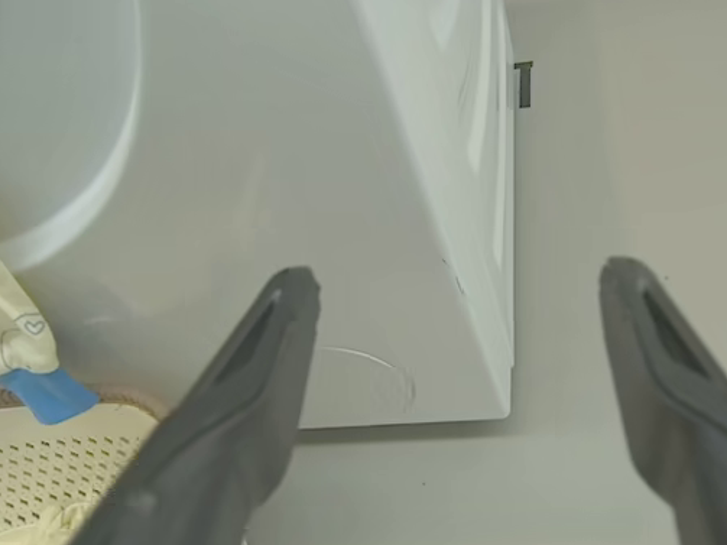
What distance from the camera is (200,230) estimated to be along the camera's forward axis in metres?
0.36

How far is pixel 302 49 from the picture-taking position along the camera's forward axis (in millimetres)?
265

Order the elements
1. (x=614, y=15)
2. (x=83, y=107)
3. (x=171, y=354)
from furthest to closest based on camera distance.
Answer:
(x=614, y=15)
(x=171, y=354)
(x=83, y=107)

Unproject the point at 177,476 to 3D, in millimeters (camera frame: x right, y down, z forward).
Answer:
(-18, 20, 76)

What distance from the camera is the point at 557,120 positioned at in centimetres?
68.6

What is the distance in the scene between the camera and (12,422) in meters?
0.50

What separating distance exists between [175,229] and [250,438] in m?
0.29

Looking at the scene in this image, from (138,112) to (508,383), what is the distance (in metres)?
0.28

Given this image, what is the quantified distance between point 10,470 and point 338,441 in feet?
0.74

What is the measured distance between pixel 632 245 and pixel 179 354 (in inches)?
13.96

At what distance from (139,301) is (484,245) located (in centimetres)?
20.2

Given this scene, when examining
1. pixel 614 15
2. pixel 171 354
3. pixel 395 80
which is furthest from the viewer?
pixel 614 15

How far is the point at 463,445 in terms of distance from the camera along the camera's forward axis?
1.671ft

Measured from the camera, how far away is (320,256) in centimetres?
36.3

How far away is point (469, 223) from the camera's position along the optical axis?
0.40 meters

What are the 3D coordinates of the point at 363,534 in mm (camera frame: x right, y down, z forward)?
(2, 171, 497)

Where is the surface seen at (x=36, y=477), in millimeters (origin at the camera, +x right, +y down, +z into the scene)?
(-226, 141, 548)

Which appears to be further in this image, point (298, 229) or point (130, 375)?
point (130, 375)

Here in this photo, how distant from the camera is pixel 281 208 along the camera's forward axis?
0.34 metres

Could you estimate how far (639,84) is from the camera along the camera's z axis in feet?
2.23

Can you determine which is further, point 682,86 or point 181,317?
point 682,86

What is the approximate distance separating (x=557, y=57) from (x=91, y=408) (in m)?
0.57
